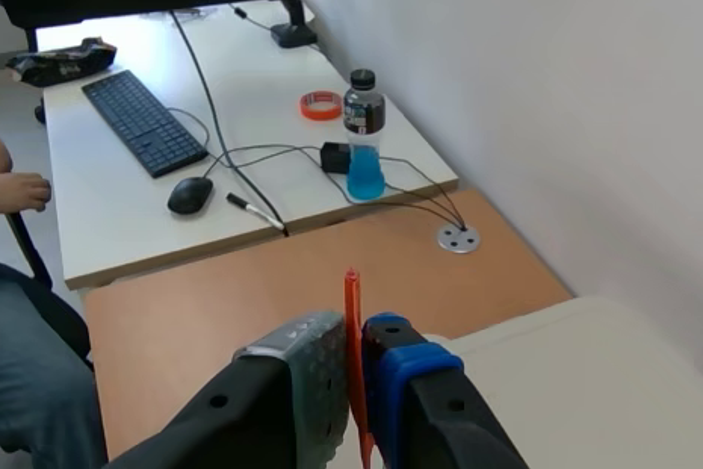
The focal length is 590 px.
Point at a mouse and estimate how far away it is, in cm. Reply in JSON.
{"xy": [189, 195], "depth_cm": 103.7}
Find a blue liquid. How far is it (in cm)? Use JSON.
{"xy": [365, 180], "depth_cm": 107.4}
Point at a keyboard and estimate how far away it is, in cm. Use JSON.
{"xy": [164, 145], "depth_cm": 115.3}
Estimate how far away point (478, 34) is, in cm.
95.9
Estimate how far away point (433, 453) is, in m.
0.09
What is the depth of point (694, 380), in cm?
56.8
